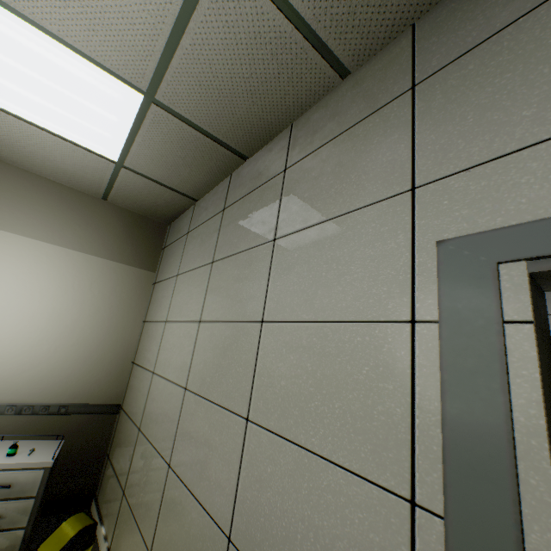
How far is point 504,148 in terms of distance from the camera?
0.81m

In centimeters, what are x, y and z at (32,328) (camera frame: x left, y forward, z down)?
(247, 280, 54)

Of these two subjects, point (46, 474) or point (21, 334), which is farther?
point (21, 334)

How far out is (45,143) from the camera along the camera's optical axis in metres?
2.44

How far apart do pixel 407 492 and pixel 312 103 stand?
1.91m

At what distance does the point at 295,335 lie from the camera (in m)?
1.27

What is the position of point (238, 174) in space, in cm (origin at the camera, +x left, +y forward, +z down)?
(31, 236, -86)

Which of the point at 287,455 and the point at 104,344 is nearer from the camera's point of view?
the point at 287,455

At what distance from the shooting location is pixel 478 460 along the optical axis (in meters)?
0.65

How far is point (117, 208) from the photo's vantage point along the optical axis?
11.3 ft

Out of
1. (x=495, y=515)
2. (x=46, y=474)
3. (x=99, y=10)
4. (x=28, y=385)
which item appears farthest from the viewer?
(x=28, y=385)

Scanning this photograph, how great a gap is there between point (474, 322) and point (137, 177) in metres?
3.01

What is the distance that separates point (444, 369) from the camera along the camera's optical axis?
758 millimetres

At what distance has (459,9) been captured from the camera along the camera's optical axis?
1074 mm

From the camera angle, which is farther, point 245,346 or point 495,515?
point 245,346

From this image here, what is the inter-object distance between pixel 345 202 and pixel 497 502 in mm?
1073

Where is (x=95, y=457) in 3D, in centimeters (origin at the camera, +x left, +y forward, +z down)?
(194, 298, 197)

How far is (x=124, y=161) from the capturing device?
8.39ft

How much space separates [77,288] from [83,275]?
0.54ft

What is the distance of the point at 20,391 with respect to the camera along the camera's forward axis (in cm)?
269

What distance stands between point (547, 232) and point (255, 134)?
5.95ft

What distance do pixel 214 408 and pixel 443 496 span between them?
124 cm

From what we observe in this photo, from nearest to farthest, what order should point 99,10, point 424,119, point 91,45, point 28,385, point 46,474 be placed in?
point 424,119 → point 99,10 → point 91,45 → point 46,474 → point 28,385
